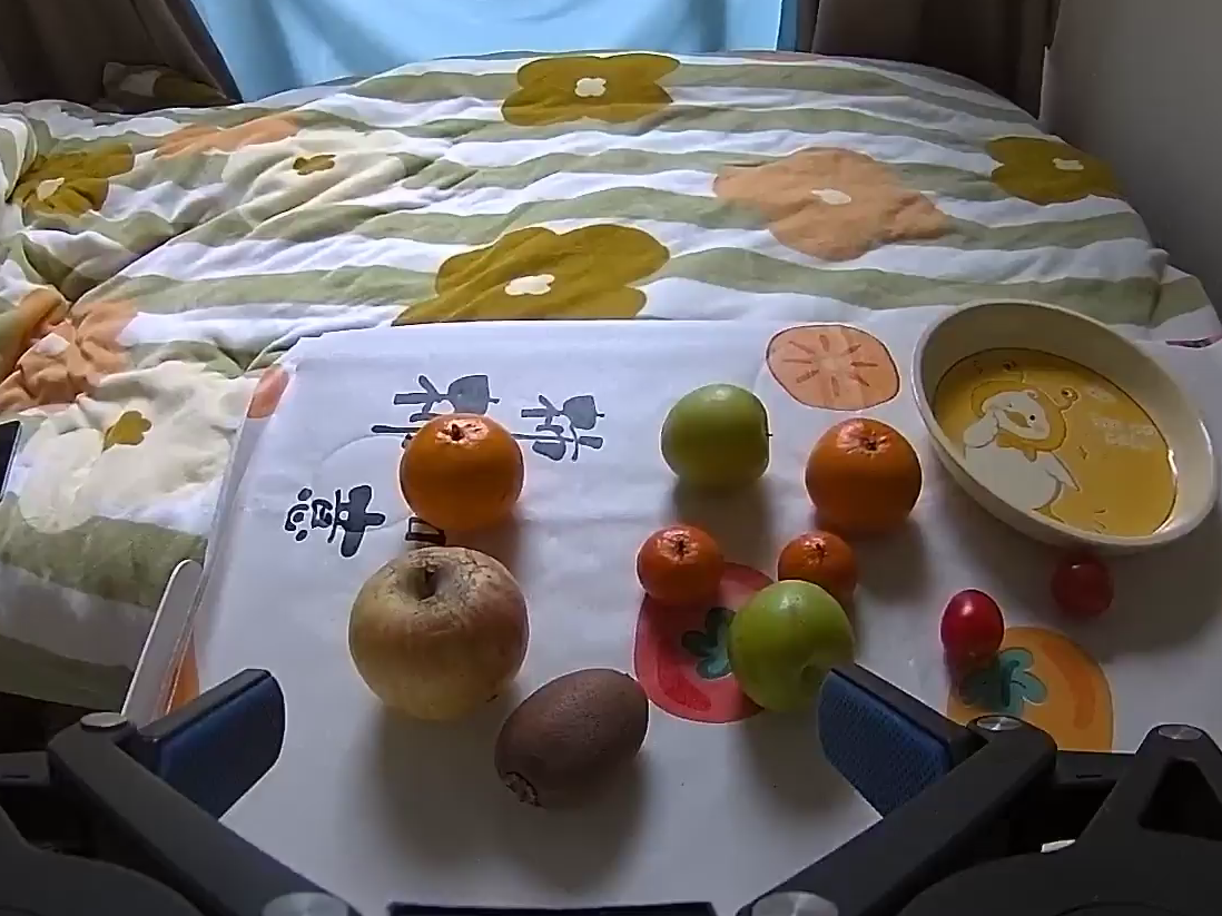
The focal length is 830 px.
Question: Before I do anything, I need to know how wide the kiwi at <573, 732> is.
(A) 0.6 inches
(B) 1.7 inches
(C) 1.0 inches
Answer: B

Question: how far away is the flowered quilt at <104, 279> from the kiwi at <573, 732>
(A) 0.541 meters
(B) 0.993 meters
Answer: B

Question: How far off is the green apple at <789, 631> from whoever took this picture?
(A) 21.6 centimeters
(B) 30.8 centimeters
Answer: B

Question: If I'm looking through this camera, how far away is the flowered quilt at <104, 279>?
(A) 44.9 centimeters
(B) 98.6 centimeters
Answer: B

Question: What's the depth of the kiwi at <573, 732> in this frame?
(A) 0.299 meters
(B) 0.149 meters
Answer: A

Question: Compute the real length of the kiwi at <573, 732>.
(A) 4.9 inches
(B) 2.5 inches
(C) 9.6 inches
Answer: B

